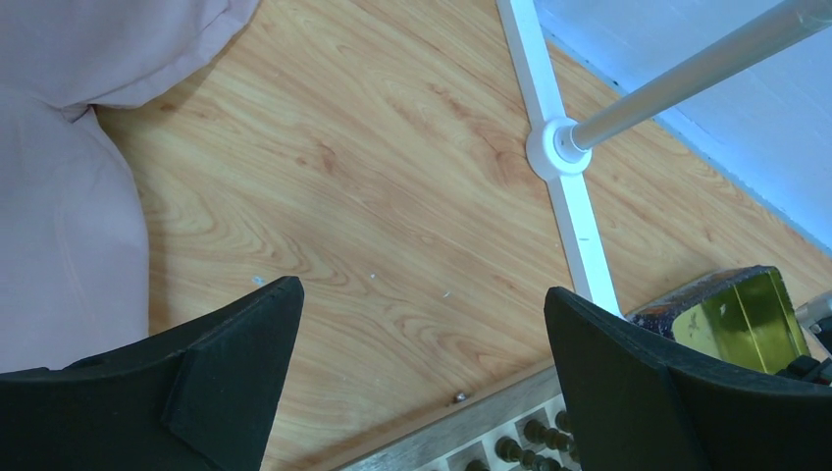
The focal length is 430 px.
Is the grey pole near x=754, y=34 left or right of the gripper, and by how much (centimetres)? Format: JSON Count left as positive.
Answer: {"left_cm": -18.2}
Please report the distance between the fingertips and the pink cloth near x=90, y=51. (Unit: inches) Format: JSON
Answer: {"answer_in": 9.4}
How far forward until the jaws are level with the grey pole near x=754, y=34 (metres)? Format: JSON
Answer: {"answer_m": 0.159}
